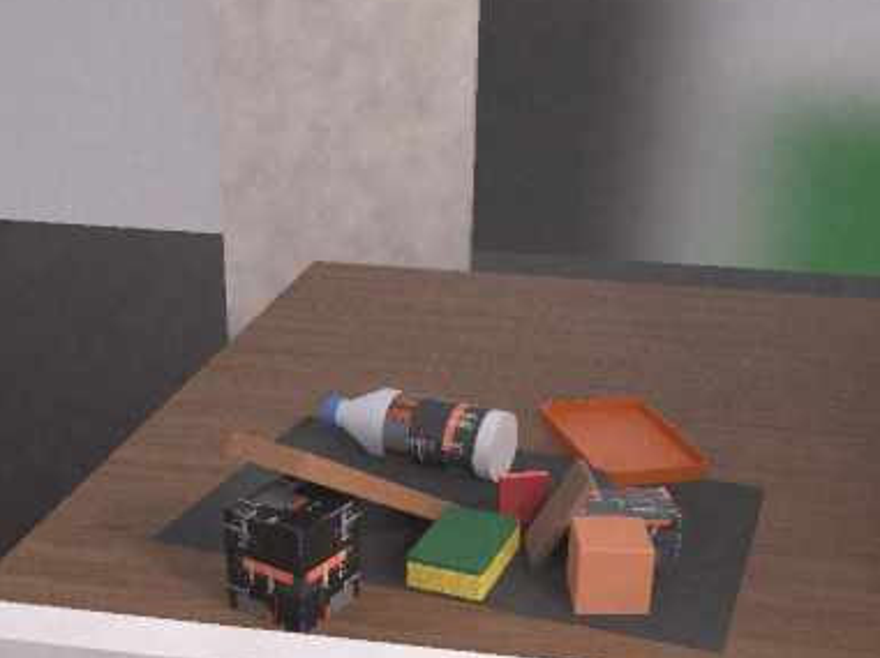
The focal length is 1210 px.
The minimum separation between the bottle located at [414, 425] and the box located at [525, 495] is 3 in.
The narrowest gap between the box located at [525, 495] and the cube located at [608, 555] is 3 in.
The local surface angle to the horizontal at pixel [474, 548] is 0°.
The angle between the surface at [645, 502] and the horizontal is 0°.
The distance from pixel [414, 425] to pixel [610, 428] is 9 in.
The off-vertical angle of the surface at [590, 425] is 90°.
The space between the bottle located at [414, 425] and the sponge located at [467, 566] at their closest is 3 in.
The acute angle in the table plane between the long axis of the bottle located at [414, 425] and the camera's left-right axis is 26°.
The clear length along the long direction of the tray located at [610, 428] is 7 in.
